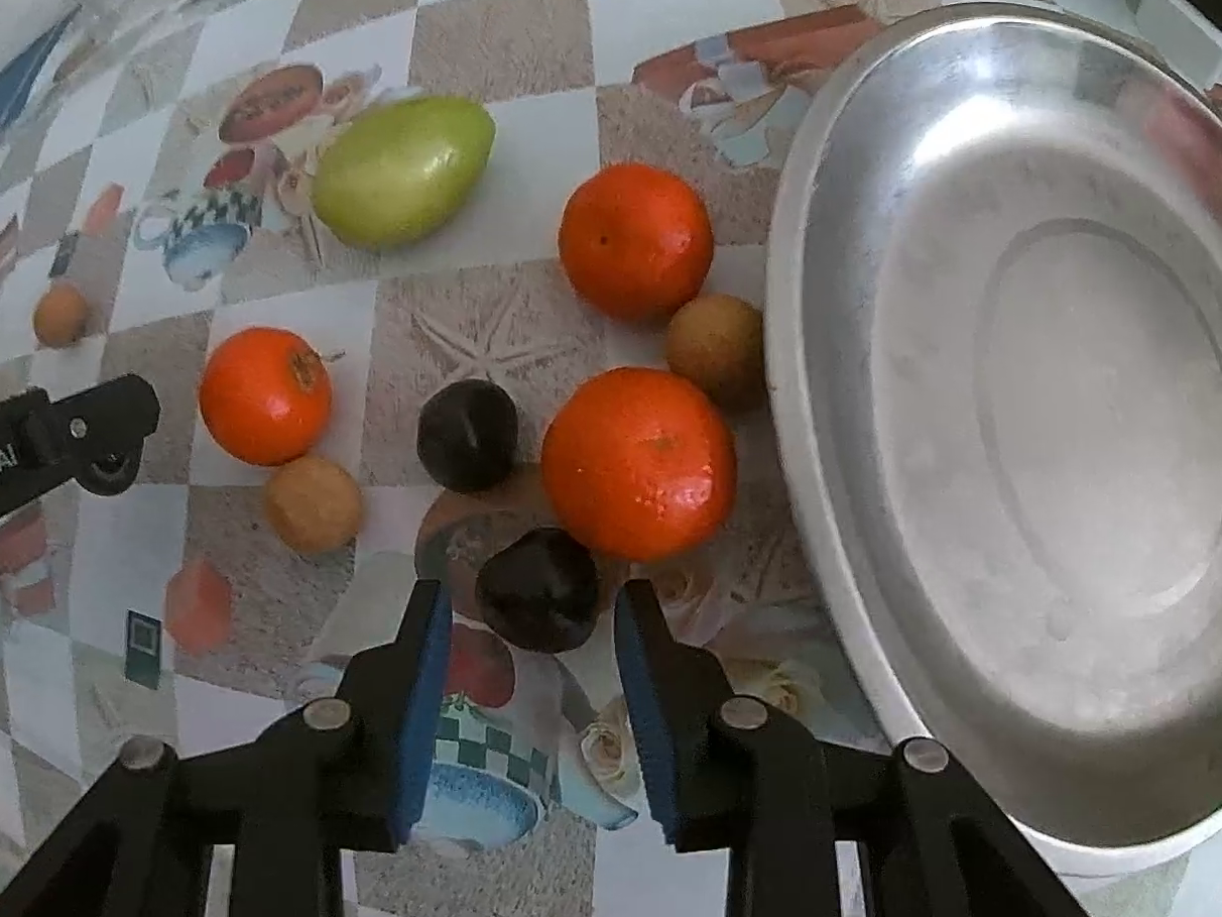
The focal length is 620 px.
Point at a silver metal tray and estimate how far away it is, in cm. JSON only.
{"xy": [1054, 332], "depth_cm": 12.1}
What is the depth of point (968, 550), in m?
0.119
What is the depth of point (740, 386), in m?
0.125
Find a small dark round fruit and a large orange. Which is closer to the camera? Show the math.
Small dark round fruit: at (471, 423), depth ≈ 13.5 cm
Large orange: at (639, 463), depth ≈ 11.3 cm
Depths: 11.3 < 13.5
Closer: large orange
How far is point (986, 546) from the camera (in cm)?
11.8
